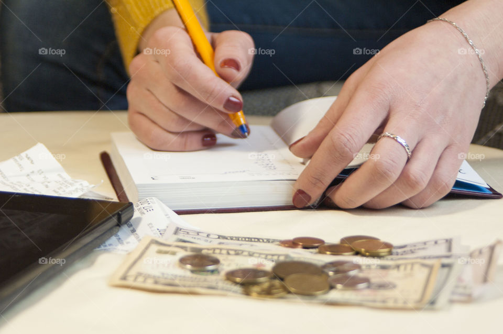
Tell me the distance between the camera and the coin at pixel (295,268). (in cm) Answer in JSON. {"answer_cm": 31.3}
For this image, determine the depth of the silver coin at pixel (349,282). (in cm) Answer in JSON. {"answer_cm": 30.2}
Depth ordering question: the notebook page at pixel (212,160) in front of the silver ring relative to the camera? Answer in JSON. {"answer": false}
